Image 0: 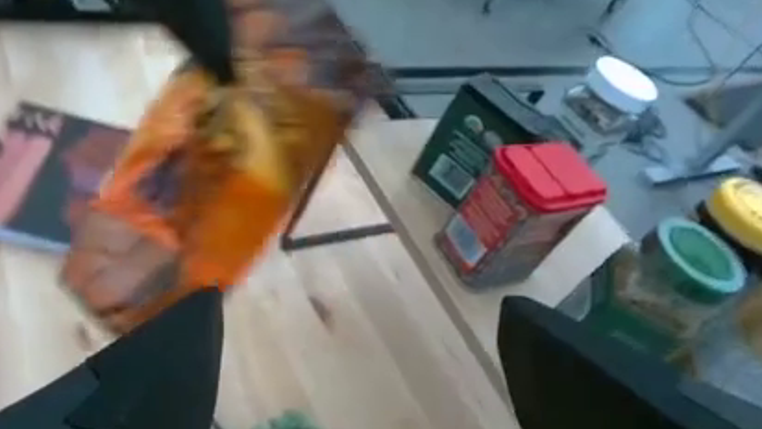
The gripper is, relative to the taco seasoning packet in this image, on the right.
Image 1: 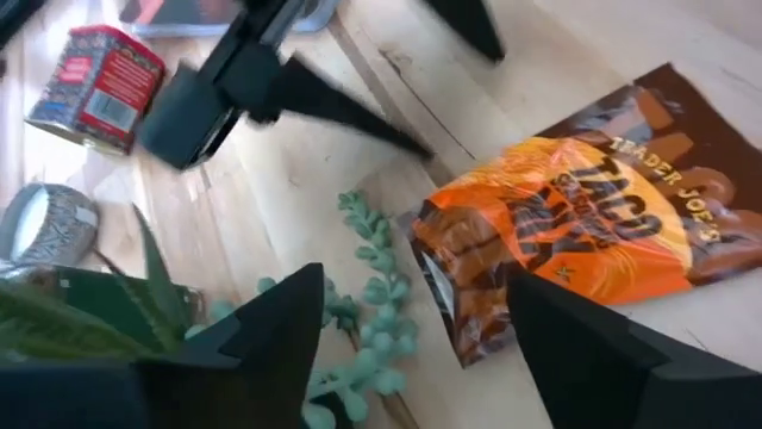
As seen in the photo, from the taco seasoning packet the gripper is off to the left.
